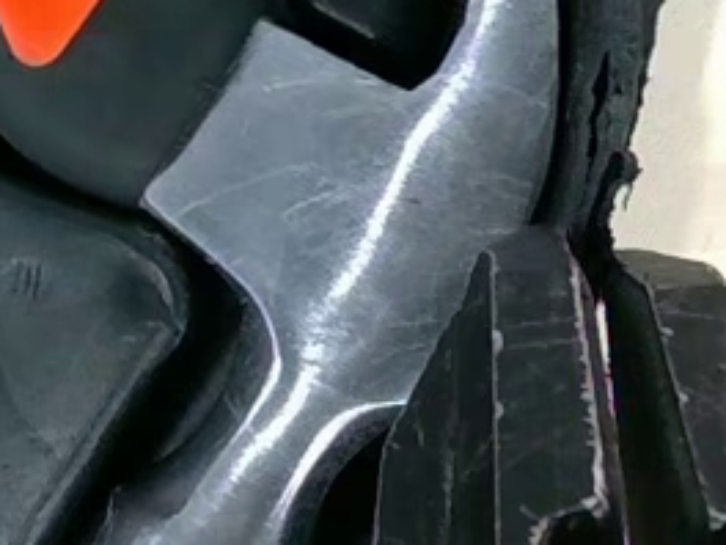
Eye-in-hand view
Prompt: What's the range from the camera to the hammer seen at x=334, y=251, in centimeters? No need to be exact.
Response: Close to 11 cm.

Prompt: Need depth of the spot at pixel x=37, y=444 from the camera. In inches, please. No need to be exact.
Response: It's 5 in away.

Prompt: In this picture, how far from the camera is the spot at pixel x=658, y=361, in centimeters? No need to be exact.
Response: I'd say 8 cm.

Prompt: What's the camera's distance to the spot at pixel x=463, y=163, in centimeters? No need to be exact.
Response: Close to 11 cm.

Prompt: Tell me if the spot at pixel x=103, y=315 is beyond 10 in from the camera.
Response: no

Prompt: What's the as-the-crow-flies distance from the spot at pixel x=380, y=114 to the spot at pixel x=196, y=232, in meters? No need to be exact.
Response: 0.02 m

